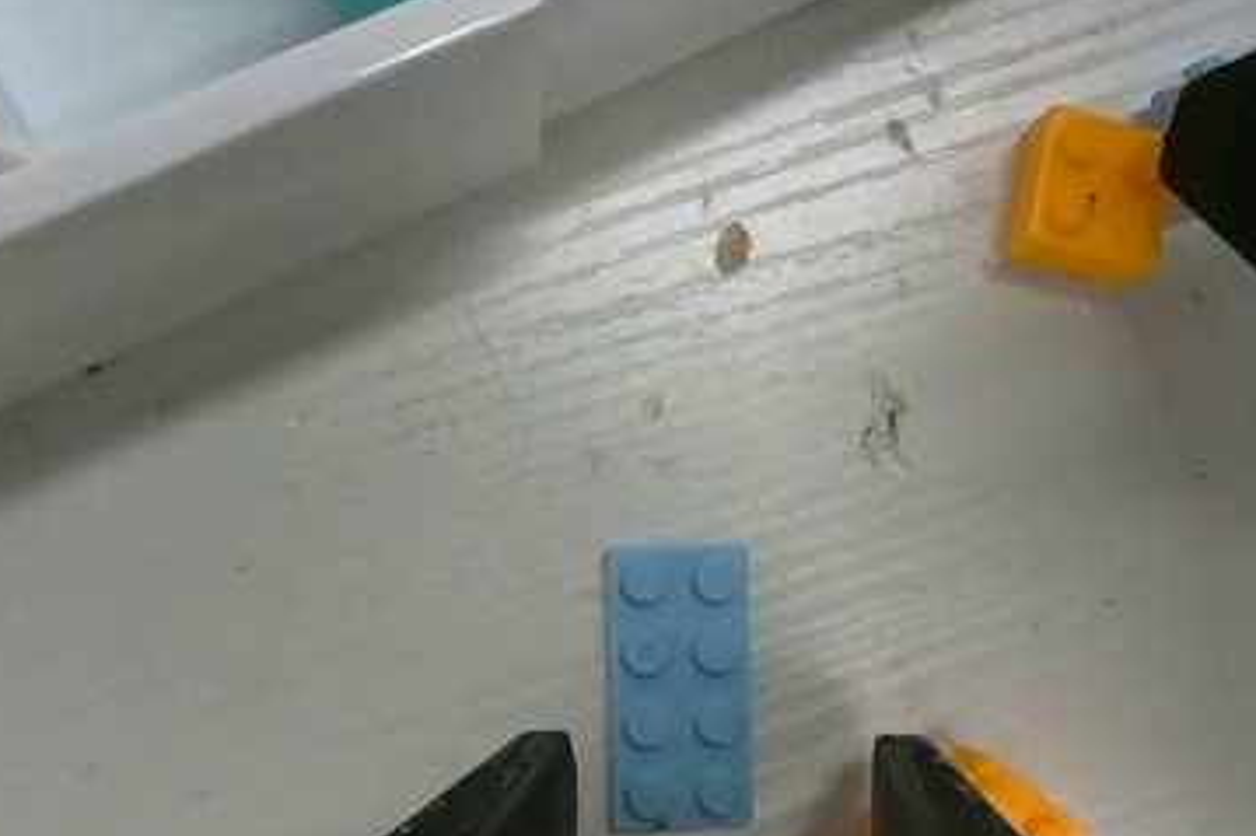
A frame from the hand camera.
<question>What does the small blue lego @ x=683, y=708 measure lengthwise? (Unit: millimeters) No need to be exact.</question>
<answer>Roughly 32 mm</answer>
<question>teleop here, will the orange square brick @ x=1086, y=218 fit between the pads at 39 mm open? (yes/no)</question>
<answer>Yes</answer>
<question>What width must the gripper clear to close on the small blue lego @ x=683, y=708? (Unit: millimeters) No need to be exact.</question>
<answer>Roughly 16 mm</answer>
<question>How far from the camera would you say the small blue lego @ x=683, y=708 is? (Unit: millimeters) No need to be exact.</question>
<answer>Roughly 155 mm</answer>
